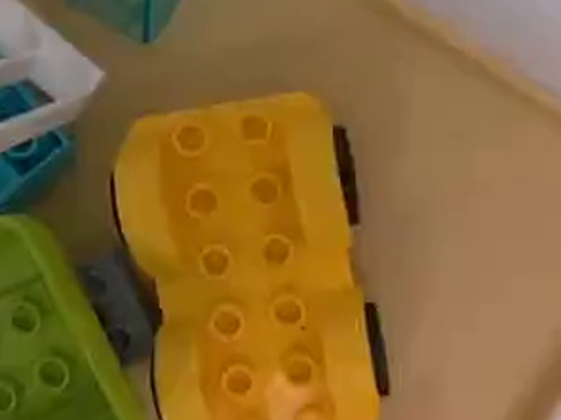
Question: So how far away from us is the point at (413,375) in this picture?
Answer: 21.9 centimeters.

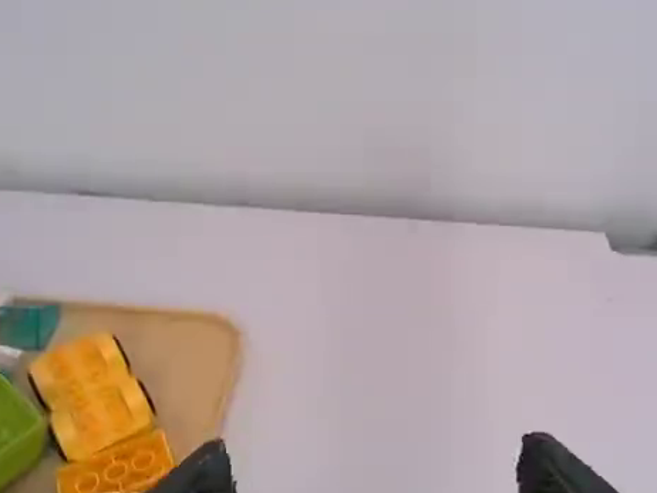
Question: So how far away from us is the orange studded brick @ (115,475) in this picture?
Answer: 34.2 centimeters.

